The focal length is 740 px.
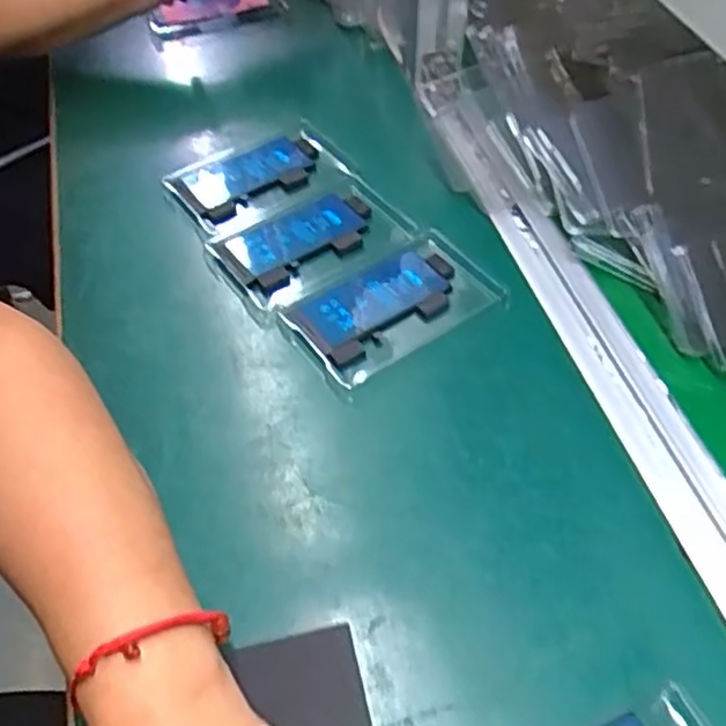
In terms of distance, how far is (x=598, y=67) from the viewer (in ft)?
1.768

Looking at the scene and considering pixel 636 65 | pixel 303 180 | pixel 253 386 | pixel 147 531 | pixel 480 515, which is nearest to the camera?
pixel 147 531

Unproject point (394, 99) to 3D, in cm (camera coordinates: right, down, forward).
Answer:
(2.6, -21.4, 60.2)

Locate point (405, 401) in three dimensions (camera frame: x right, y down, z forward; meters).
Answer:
(0.024, 0.022, 0.421)

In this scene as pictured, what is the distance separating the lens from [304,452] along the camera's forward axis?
15.92 inches

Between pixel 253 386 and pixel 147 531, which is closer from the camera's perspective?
pixel 147 531

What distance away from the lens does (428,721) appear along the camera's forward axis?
318 millimetres

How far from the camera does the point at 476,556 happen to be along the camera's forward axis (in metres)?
0.365

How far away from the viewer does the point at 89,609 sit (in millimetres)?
294

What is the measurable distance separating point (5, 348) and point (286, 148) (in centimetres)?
28.3

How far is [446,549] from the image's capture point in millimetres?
368

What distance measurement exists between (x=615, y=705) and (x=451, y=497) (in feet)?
0.391

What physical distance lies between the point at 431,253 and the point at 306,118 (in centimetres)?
17.7

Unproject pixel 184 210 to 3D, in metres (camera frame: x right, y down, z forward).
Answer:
(-0.127, -0.108, 0.528)

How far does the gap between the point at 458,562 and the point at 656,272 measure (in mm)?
233

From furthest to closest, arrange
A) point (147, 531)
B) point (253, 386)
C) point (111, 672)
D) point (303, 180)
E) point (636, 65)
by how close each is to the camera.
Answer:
1. point (303, 180)
2. point (636, 65)
3. point (253, 386)
4. point (147, 531)
5. point (111, 672)

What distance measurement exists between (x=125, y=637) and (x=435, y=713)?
136 mm

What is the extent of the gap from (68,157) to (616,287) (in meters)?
0.417

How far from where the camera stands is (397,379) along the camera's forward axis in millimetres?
433

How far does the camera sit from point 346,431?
411mm

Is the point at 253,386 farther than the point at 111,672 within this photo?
Yes

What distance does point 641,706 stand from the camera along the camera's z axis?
1.039ft

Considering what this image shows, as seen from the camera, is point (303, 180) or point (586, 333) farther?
point (303, 180)
